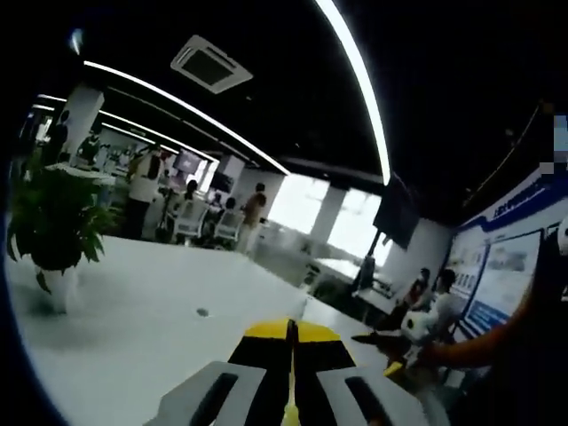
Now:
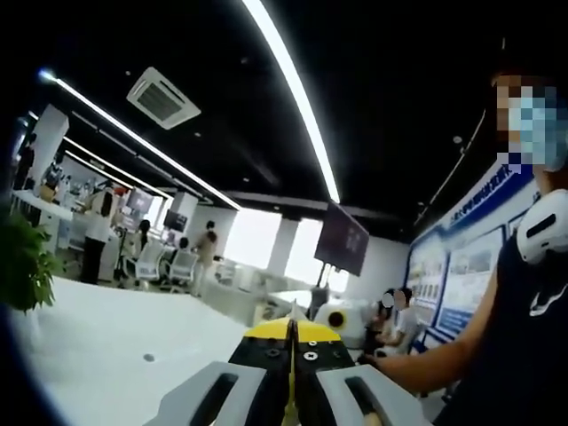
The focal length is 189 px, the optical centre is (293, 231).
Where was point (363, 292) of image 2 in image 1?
[401, 270]
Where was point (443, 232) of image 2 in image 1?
[485, 223]
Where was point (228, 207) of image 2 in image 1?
[276, 171]
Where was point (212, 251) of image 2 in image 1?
[259, 213]
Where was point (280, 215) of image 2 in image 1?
[328, 182]
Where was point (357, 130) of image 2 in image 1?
[412, 106]
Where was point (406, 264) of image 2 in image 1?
[447, 249]
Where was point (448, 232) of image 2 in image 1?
[490, 225]
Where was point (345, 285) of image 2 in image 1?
[384, 260]
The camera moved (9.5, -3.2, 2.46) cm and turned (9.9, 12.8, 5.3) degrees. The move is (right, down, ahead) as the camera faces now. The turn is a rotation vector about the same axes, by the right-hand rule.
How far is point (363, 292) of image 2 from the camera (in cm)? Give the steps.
In image 1: (401, 270)
Lens distortion: too large to triangulate
Estimated depth ≈ 413.5 cm
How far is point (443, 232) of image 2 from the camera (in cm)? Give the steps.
In image 1: (485, 223)
Lens distortion: too large to triangulate
Estimated depth ≈ 224.7 cm
